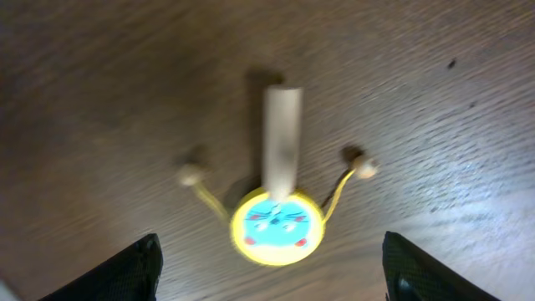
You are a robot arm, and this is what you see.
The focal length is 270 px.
Wrist image vertical direction from the gripper axis for the beige cylinder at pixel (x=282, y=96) = up
the beige cylinder offset left or right of the gripper = right 0.8 cm
the beige cylinder depth along approach from the jaw tips = 5.5 cm
